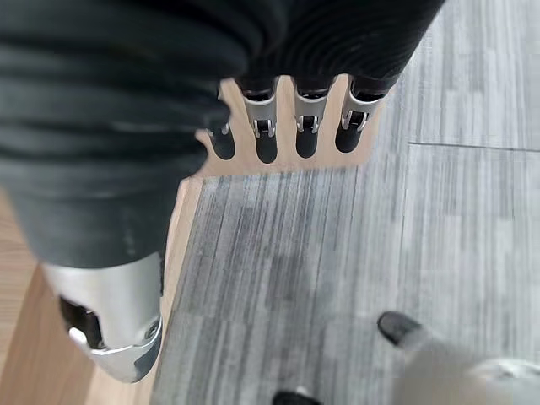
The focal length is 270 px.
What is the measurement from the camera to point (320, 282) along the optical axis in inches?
24.38

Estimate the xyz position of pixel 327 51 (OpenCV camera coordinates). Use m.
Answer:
(0.019, -0.043, 0.072)

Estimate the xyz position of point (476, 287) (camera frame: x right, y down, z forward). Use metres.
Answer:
(0.464, 0.154, 0.564)

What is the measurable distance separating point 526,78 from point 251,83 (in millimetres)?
914

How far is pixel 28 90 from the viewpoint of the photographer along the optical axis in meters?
0.04

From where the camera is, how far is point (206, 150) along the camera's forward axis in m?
0.07

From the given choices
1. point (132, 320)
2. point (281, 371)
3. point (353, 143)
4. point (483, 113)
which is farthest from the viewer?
point (483, 113)

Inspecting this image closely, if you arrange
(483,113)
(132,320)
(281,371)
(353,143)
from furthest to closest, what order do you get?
(483,113)
(281,371)
(353,143)
(132,320)

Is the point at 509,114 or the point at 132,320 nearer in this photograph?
the point at 132,320

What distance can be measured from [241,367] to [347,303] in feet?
0.91

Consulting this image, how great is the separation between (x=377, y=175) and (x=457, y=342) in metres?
0.39

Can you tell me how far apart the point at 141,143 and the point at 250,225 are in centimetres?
63.3

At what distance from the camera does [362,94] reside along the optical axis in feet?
0.39

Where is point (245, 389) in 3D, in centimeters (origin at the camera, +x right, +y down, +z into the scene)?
(-2.5, 38.6, 59.2)

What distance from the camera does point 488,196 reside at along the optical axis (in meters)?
0.60

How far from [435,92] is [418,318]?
1.824 ft

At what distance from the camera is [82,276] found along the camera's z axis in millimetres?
61

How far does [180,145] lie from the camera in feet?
0.20

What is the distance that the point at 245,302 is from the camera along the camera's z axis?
2.096 ft

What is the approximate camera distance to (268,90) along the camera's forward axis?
0.403 feet

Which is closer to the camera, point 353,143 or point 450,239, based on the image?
point 353,143

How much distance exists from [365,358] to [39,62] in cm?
67.2

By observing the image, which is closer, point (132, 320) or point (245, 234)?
point (132, 320)
